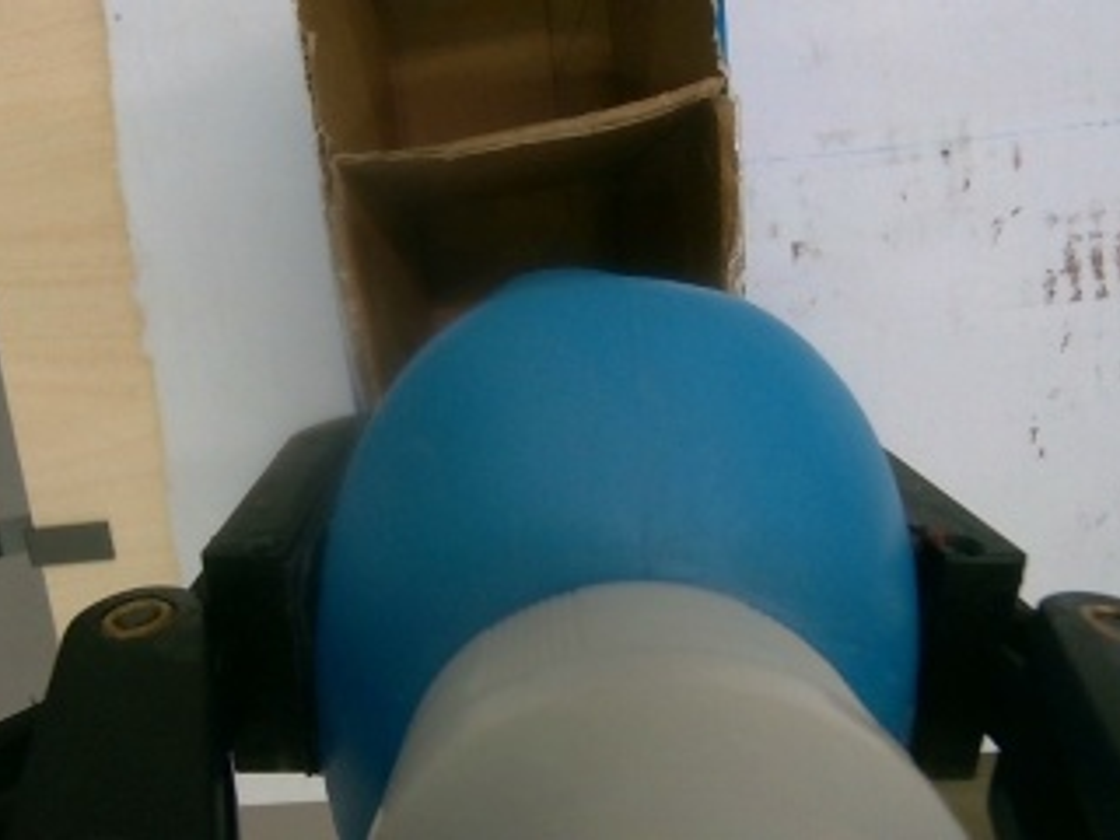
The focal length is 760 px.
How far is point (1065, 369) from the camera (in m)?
0.349
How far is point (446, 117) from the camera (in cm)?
33.4
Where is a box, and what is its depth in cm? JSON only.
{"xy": [530, 131], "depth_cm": 18.3}
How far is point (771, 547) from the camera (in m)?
0.070
